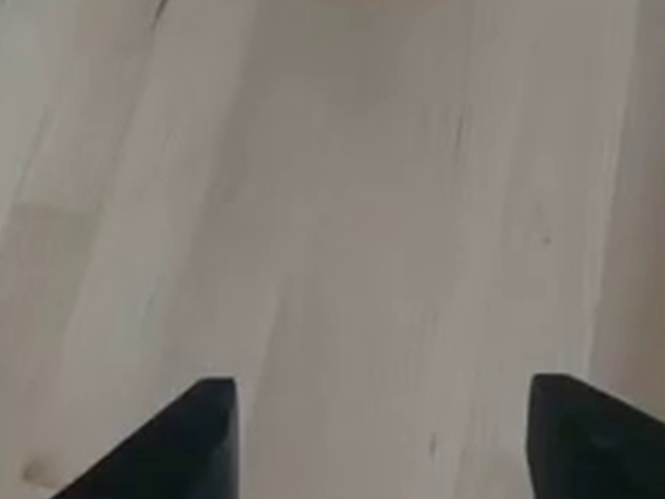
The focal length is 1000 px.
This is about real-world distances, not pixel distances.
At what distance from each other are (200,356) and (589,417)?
36.7 centimetres

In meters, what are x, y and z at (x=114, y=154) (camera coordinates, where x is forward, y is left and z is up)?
(0.488, 0.109, 0.047)

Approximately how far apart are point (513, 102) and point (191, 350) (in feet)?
0.642

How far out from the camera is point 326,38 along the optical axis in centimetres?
50.4

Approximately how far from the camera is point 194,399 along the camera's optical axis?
0.315 ft

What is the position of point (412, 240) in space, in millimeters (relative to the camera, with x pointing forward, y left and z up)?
(461, -37, 4)

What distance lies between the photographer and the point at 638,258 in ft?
1.477

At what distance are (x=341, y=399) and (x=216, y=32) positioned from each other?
0.204 metres

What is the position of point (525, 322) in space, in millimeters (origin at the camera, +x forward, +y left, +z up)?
(443, -86, -33)

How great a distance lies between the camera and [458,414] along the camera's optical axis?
0.430 m

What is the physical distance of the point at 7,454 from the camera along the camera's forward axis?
0.438 m

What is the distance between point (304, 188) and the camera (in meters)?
0.475

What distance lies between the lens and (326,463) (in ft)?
1.400

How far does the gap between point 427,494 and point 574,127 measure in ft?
0.618

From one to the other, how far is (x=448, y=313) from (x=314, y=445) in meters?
0.085

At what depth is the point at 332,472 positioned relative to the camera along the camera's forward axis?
42.5 cm

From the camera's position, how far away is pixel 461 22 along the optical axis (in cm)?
50.2

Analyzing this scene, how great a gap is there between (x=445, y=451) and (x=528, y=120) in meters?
0.165
